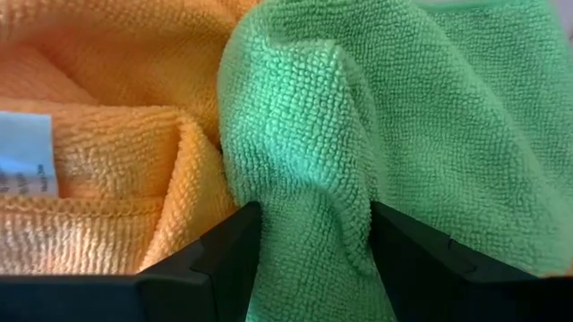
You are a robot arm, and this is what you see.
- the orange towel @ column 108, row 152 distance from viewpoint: 0.086 m
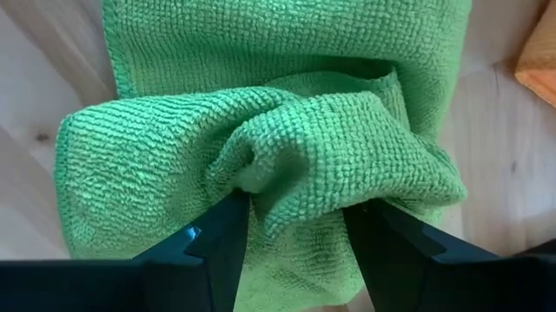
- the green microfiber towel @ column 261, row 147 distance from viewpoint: 0.080 m
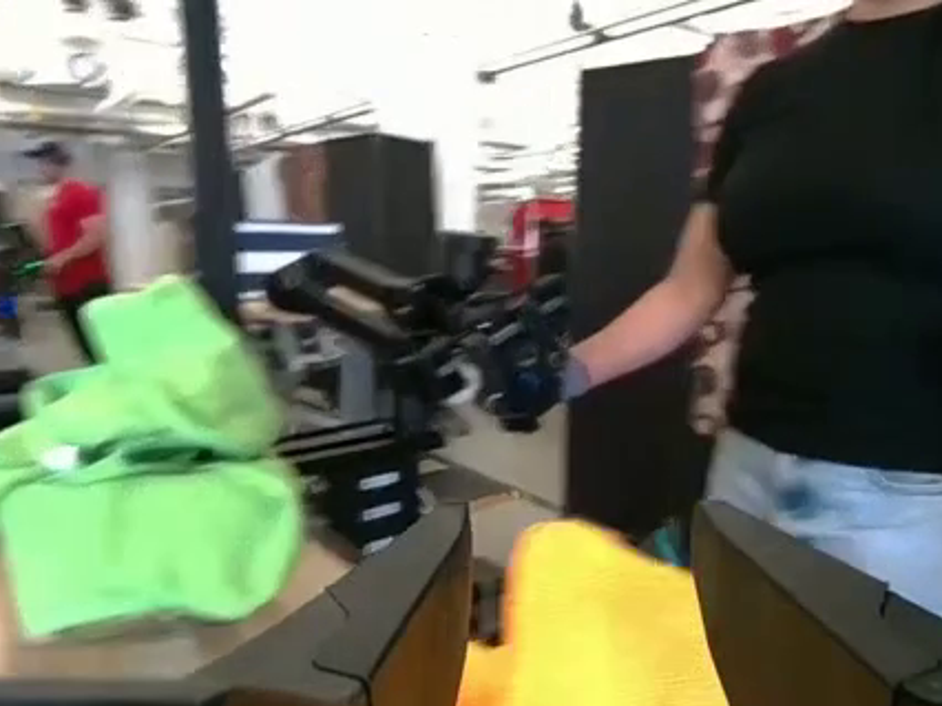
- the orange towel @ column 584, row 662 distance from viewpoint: 0.192 m
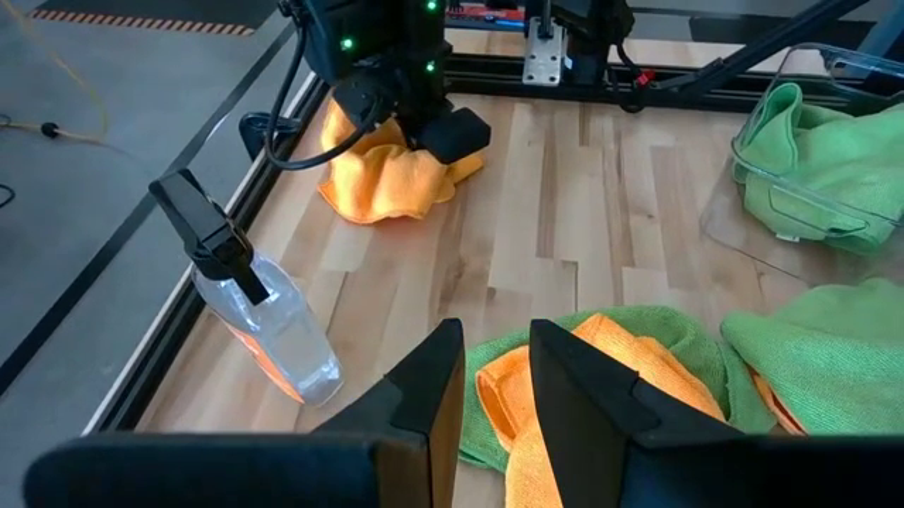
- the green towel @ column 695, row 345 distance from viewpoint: 0.366 m
